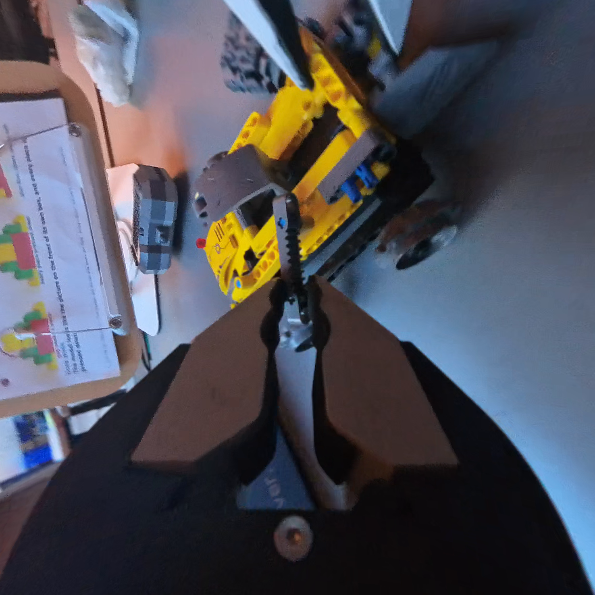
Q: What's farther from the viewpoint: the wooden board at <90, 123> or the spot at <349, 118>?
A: the wooden board at <90, 123>
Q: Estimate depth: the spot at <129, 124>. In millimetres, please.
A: 408 mm
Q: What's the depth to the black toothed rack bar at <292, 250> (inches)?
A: 5.2 in
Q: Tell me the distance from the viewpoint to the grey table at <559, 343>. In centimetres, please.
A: 13.1 cm
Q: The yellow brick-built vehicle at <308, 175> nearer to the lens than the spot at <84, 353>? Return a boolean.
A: true
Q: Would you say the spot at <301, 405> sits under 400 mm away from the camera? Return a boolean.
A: true
